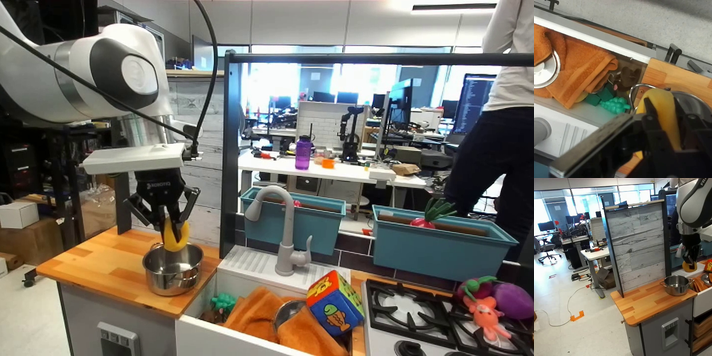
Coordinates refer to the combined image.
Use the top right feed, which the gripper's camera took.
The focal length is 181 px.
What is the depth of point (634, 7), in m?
0.852
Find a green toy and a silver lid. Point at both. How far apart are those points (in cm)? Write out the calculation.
Green toy: at (616, 105), depth: about 45.1 cm
Silver lid: at (540, 74), depth: about 39.9 cm
Offset across the image: about 17.6 cm
Depth offset = 45.1 - 39.9 = 5.2 cm
Straight-line distance = sqrt(offset across the image^2 + depth offset^2) = sqrt(17.6^2 + 5.2^2) = 18.4 cm
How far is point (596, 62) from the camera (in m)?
0.387
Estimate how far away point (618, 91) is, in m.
0.448
